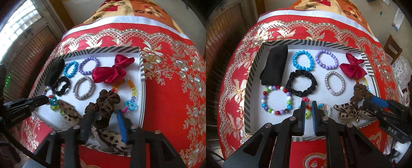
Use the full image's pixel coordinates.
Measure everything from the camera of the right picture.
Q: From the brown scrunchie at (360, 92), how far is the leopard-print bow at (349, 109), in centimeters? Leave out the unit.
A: 6.0
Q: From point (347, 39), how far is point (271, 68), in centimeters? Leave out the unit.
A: 30.2
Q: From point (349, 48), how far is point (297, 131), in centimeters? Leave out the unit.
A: 25.7
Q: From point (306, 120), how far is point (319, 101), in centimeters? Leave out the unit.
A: 5.1
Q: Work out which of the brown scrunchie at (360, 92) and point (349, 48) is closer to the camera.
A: brown scrunchie at (360, 92)
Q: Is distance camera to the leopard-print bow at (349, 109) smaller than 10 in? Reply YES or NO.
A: YES
